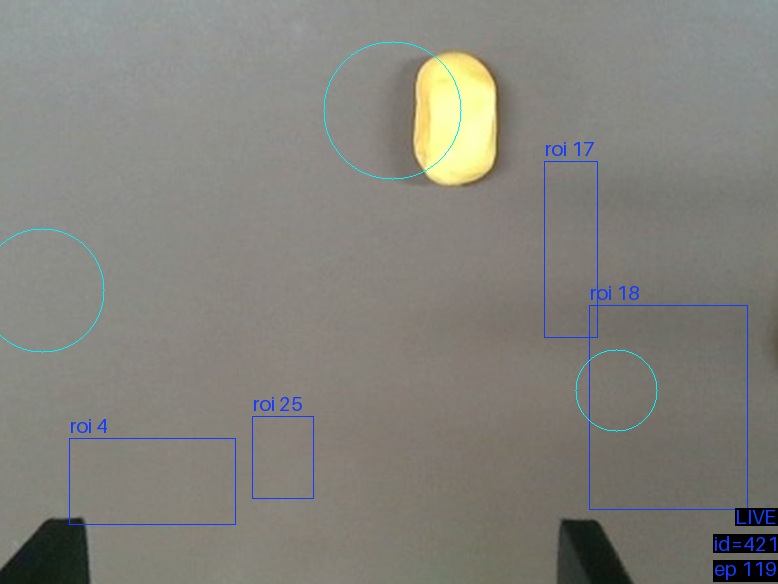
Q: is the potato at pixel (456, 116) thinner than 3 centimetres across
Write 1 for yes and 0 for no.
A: 0
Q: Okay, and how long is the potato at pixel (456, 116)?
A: 9.3 centimetres
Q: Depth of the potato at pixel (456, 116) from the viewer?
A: 55.0 centimetres
